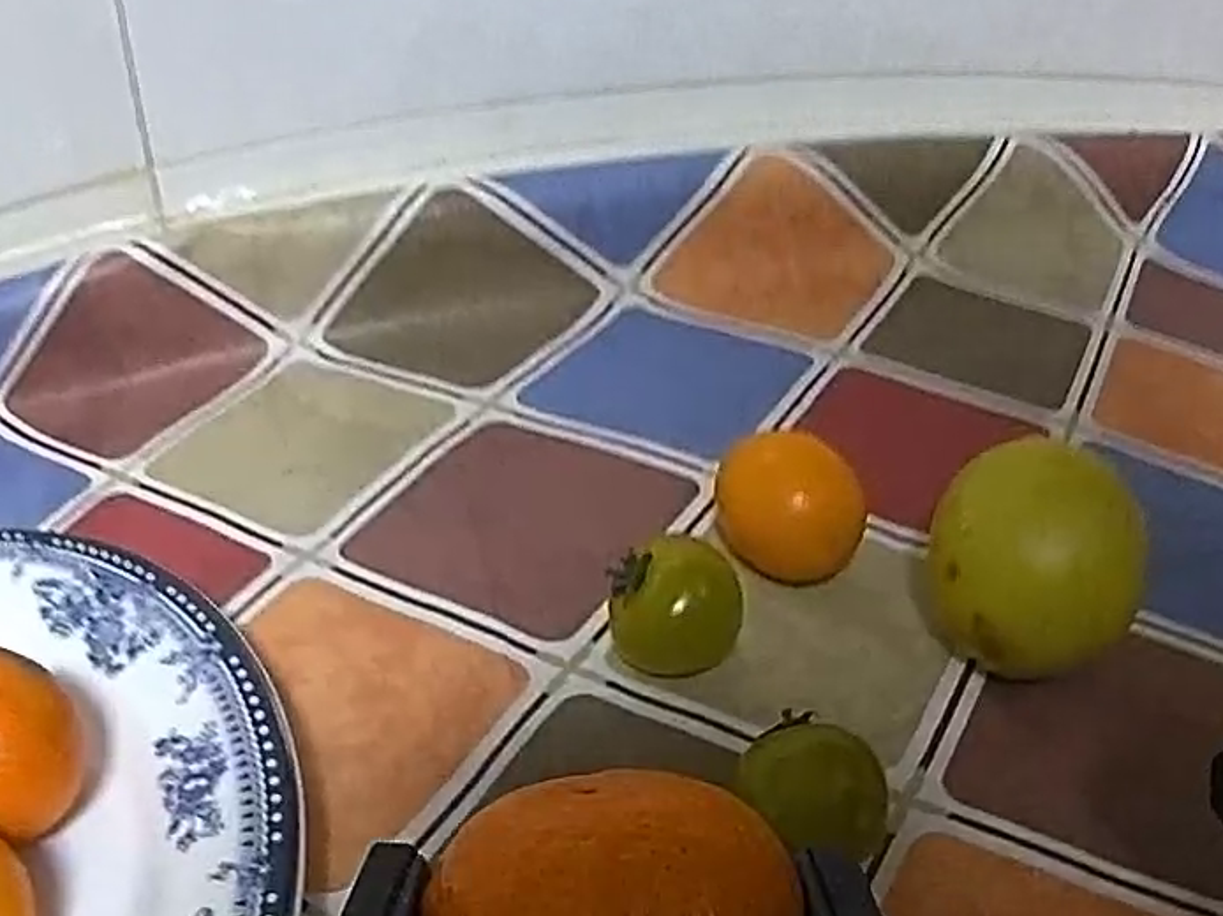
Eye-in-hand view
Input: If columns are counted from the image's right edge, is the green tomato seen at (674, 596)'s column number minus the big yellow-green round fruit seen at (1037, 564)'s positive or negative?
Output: Positive.
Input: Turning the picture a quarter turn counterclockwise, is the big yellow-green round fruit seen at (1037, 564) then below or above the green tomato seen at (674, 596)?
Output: Above.
